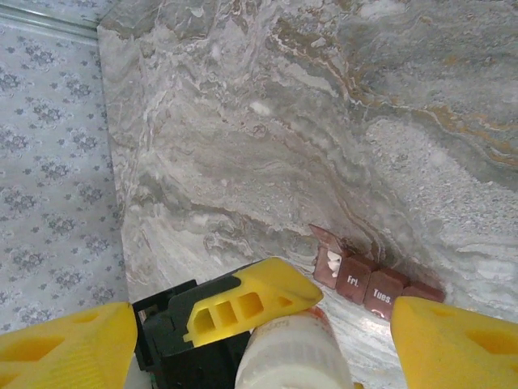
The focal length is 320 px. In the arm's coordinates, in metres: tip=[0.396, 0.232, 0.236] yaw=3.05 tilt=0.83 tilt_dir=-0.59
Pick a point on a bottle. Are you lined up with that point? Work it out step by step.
Bottle: at (292, 356)
Spot straight below the gripper: (453, 220)
Error right in the image: about 0.003 m
Error up in the image: about -0.016 m
Image right, in the arm's axes = (cos(yaw), sin(yaw)) = (cos(3.05), sin(3.05)) = (-0.996, 0.091)
Image up, in the arm's axes = (-sin(yaw), cos(yaw)) = (-0.091, -0.996)
Move = error right * image right + error up * image up = 0.003 * (-0.996, 0.091) + (-0.016) * (-0.091, -0.996) = (-0.002, 0.016) m
Target = tip + move = (0.396, 0.232) + (-0.002, 0.016) = (0.394, 0.248) m
Length of the move = sqrt((-0.002)^2 + 0.016^2) = 0.016 m
Lined up (within 0.02 m)? 0.016 < 0.02, so yes
